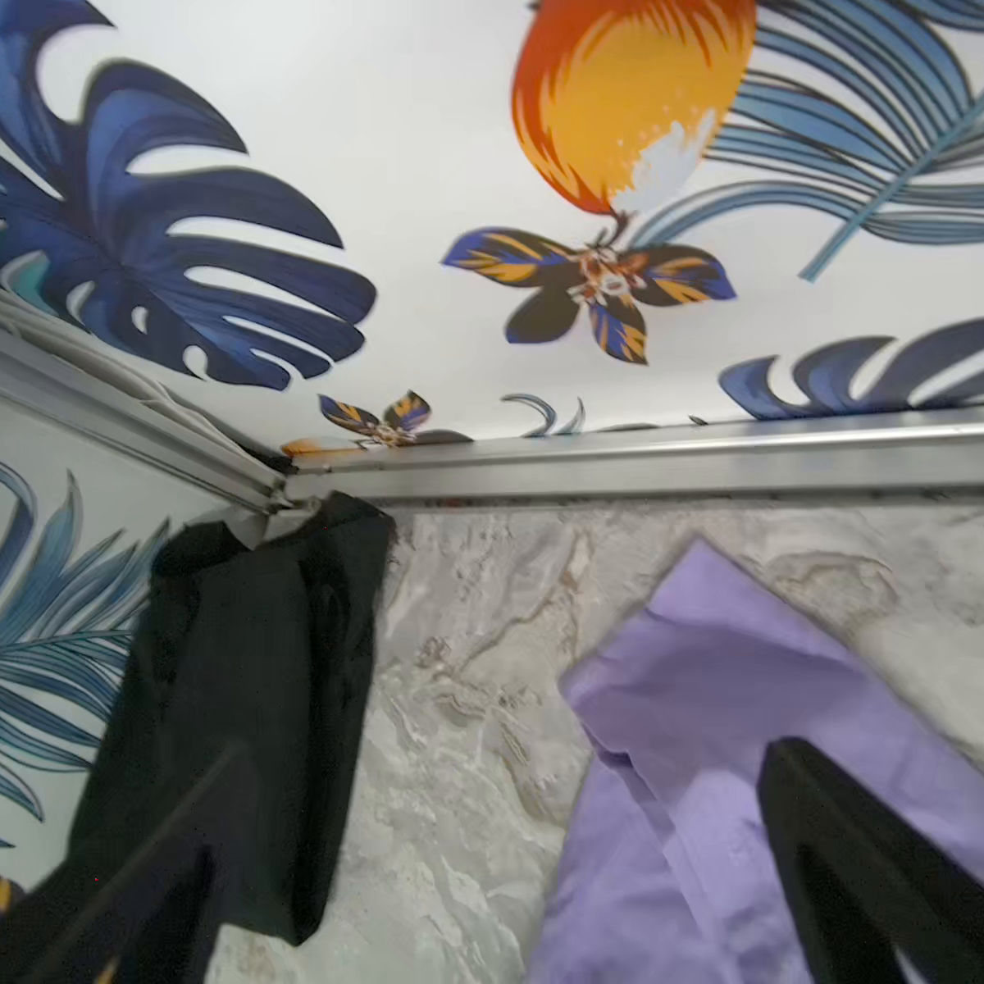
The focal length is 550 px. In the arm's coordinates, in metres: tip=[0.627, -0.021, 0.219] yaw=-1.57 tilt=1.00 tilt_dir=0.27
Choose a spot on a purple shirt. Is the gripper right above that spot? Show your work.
Purple shirt: at (692, 723)
Going straight down, the gripper lands at: (672, 767)
Offset right in the picture ~ 0.012 m
Offset up in the picture ~ 0.018 m
Picture right, in the arm's axes = (cos(yaw), sin(yaw)) = (cos(-1.57), sin(-1.57)) = (0.001, -1.000)
Picture up, in the arm's axes = (-sin(yaw), cos(yaw)) = (1.000, 0.001)
Move = offset right * picture right + offset up * picture up = 0.012 * (0.001, -1.000) + 0.018 * (1.000, 0.001) = (0.018, -0.012) m
Target = tip + move = (0.627, -0.021) + (0.018, -0.012) = (0.645, -0.033) m
Length of the move = sqrt(0.018**2 + (-0.012)**2) = 0.022 m
Lined up (within 0.02 m)? 0.022 >= 0.02, so no
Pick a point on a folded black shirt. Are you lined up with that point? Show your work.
Folded black shirt: at (241, 682)
Going straight down, the gripper lands at: (672, 767)
Offset right in the picture ~ -0.256 m
Offset up in the picture ~ 0.044 m
Picture right, in the arm's axes = (cos(yaw), sin(yaw)) = (cos(-1.57), sin(-1.57)) = (0.001, -1.000)
Picture up, in the arm's axes = (-sin(yaw), cos(yaw)) = (1.000, 0.001)
Move = offset right * picture right + offset up * picture up = -0.256 * (0.001, -1.000) + 0.044 * (1.000, 0.001) = (0.044, 0.256) m
Target = tip + move = (0.627, -0.021) + (0.044, 0.256) = (0.671, 0.235) m
Length of the move = sqrt(0.044**2 + 0.256**2) = 0.260 m
Lined up (within 0.02 m)? 0.260 >= 0.02, so no
